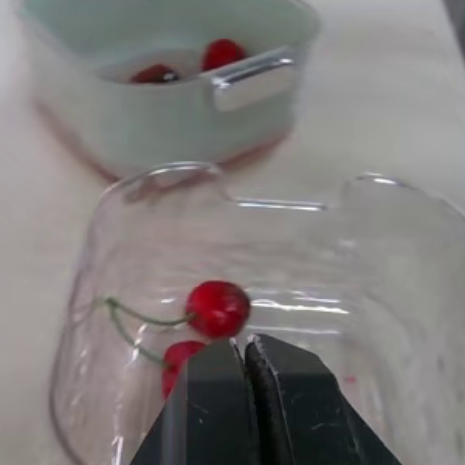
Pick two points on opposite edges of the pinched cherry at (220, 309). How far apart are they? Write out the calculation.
Actual span ≈ 2.8 cm
Edge pixels: (186, 309), (250, 309)
Apparent span = 250 - 186 = 64 px
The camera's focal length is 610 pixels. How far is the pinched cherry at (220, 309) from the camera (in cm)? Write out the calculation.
Distance = focal length * actual span / apparent span = 610 * 2.8 / 64 = 26.7 cm
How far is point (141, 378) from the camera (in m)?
0.265
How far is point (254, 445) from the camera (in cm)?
6.7
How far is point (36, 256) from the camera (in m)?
0.308
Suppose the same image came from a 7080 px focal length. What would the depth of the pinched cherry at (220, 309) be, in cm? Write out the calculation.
Distance = focal length * actual span / apparent span = 7080 * 2.8 / 64 = 309.8 cm
